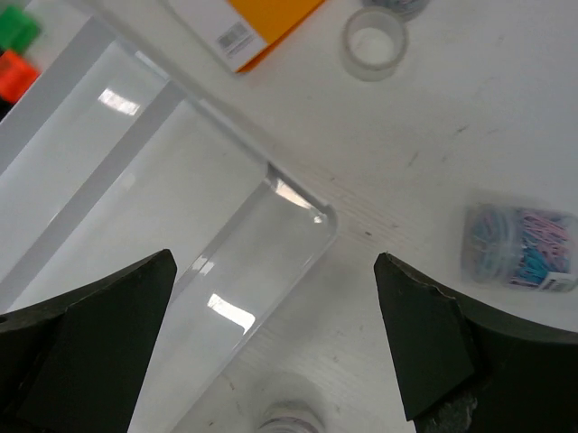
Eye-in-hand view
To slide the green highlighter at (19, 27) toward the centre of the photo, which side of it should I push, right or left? left
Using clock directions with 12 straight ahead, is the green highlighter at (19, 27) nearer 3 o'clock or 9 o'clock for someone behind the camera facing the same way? 9 o'clock
